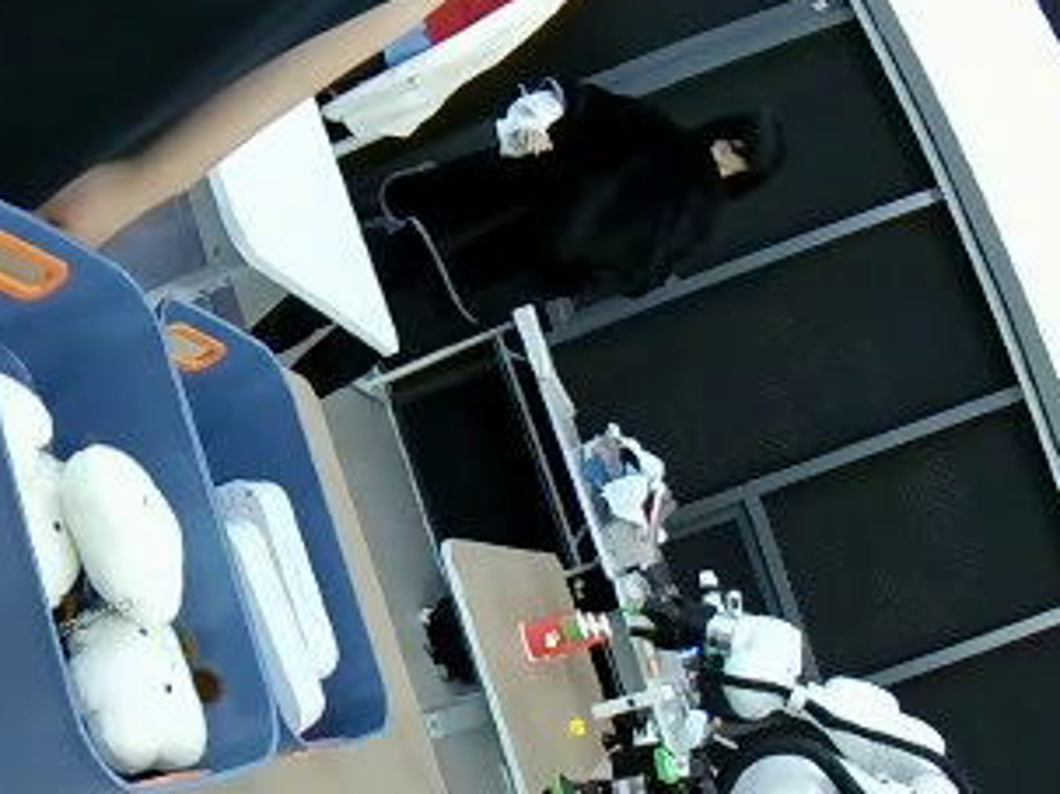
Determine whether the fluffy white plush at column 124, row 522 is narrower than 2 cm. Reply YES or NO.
NO
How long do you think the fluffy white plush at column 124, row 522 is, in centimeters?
about 9.7 cm
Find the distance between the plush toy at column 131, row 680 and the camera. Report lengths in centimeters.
about 62.2 cm
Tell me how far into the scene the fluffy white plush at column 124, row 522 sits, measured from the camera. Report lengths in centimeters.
about 60.5 cm
